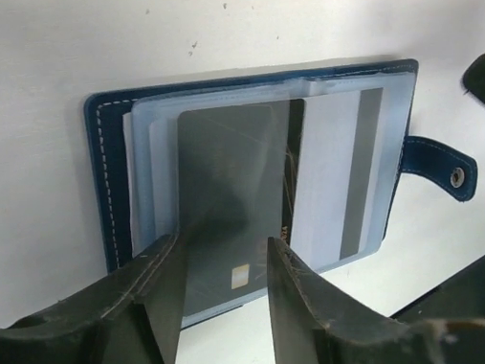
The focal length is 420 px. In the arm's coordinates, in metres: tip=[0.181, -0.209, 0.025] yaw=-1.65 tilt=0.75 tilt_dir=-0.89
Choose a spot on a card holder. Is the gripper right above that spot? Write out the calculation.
Card holder: at (319, 204)
Going straight down, the gripper lands at: (201, 225)
Error right in the picture ≈ 0.064 m
Error up in the picture ≈ -0.007 m, after correcting for the viewing angle (in raw pixels, the point is above the landing spot)
Picture right, in the arm's axes = (cos(yaw), sin(yaw)) = (cos(-1.65), sin(-1.65)) = (-0.079, -0.997)
Picture up, in the arm's axes = (-sin(yaw), cos(yaw)) = (0.997, -0.079)
Move = error right × picture right + error up × picture up = 0.064 × (-0.079, -0.997) + (-0.007) × (0.997, -0.079) = (-0.012, -0.063) m
Target = tip + move = (0.181, -0.209) + (-0.012, -0.063) = (0.169, -0.272) m
Length of the move = √((-0.012)² + (-0.063)²) = 0.064 m
Lined up (within 0.02 m)? 0.064 ≥ 0.02, so no
